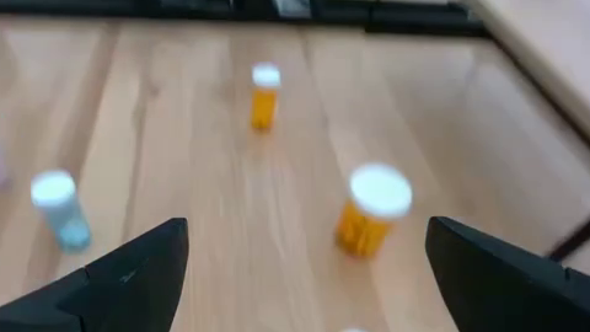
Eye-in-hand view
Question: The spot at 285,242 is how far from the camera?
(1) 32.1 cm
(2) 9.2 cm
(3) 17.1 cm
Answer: (1)

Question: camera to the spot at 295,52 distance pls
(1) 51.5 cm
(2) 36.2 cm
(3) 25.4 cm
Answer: (1)

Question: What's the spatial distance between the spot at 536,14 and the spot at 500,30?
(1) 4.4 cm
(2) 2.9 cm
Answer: (1)

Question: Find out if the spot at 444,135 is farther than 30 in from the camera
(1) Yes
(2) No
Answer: (2)

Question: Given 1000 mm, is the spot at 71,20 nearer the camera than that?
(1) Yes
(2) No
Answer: (1)

